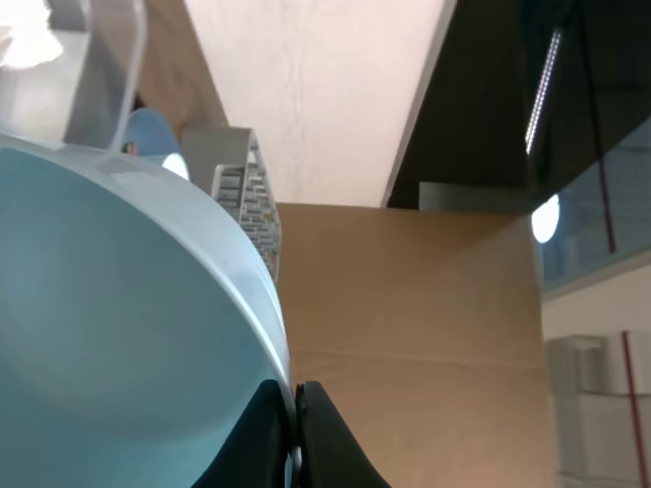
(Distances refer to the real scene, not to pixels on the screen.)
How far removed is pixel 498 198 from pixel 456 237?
0.524 ft

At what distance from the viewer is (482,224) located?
1.267 m

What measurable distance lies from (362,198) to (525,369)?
1.995ft

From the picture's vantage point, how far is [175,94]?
58.6cm

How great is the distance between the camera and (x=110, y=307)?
0.130m

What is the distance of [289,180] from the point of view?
1143mm

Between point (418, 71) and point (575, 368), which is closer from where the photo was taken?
point (418, 71)

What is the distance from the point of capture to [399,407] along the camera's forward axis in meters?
1.139

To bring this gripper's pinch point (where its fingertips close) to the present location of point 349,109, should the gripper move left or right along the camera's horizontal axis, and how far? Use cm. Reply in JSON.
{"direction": "right", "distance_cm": 5.2}

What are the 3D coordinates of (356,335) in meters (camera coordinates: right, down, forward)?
(0.078, 0.244, 1.186)

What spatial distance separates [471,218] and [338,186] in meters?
0.396

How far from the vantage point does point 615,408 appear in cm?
289.6

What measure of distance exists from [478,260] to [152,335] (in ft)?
3.940

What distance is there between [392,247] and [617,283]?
1.382 metres

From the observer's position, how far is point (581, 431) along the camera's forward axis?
3164mm

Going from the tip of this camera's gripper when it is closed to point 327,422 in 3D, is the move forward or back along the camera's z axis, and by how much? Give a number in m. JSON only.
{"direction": "back", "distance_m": 0.023}

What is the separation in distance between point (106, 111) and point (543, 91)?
797mm

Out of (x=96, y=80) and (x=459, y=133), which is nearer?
(x=96, y=80)

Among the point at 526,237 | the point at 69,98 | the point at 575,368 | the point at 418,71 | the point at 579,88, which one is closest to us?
the point at 69,98

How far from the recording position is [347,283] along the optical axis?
1223mm

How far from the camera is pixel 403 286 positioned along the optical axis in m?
1.221

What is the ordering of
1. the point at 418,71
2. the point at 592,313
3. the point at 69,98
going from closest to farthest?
1. the point at 69,98
2. the point at 418,71
3. the point at 592,313

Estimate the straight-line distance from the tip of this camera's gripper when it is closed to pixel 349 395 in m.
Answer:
1.112

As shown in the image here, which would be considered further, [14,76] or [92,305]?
[14,76]

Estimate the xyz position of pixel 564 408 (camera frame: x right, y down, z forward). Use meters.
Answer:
(1.658, 1.149, 3.200)

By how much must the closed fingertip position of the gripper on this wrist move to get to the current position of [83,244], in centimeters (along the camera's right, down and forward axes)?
(-6.0, -3.4, 2.5)

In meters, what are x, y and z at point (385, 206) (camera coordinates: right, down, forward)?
(0.168, -0.107, 1.281)
